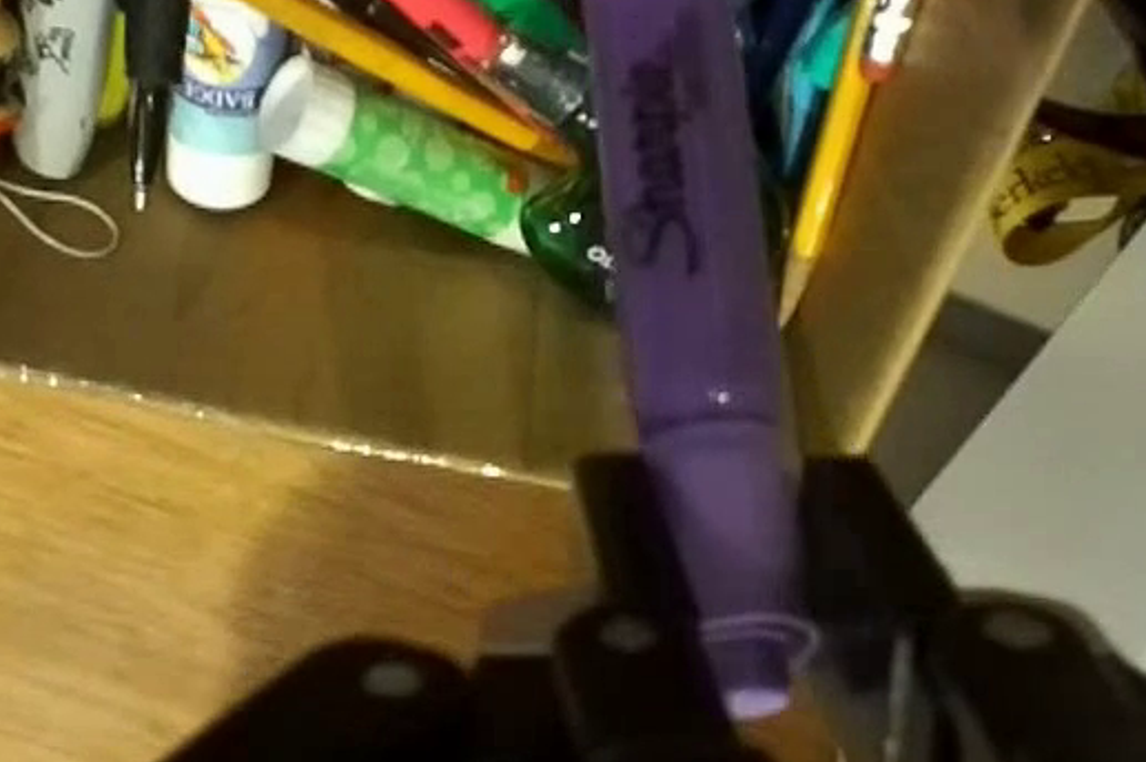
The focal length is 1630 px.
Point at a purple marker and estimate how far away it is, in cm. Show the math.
Pixel: (683, 107)
Endpoints: (608, 245), (762, 227)
Size in the image = sqrt((762 - 608)**2 + (245 - 227)**2) = 155 px
Physical size ~ 1.6 cm
Depth = focal length * physical size / size in the image = 1630 * 1.6 / 155 = 16.8 cm
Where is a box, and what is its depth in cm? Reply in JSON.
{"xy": [251, 328], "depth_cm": 33.0}
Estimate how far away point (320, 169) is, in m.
0.327
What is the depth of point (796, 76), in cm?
31.8
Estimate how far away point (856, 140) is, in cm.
31.7
